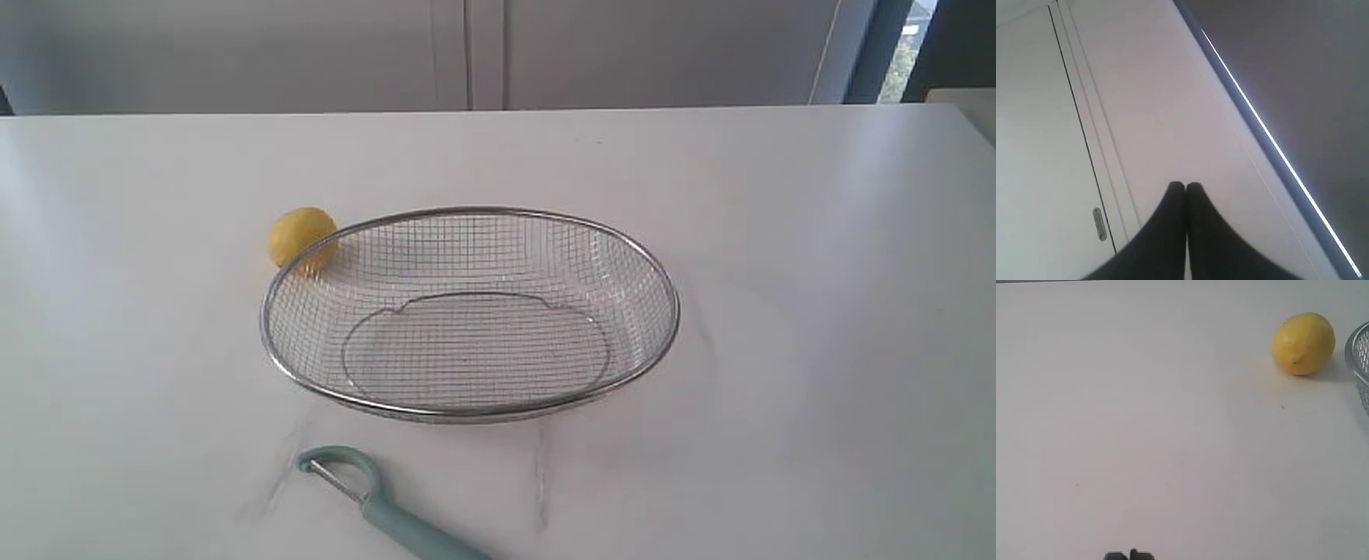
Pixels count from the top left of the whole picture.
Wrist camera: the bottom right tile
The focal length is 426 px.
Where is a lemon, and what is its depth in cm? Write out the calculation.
Pixel: (1302, 342)
Opposite edges: (1303, 313), (1303, 375)
Size in pixels = 375 - 313 = 62 px
Physical size ≈ 5.3 cm
Distance from the camera = focal length · physical size / size in pixels = 426 · 5.3 / 62 = 36.4 cm
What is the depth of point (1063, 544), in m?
0.274
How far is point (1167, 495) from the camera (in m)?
0.304
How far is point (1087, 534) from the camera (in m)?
0.280
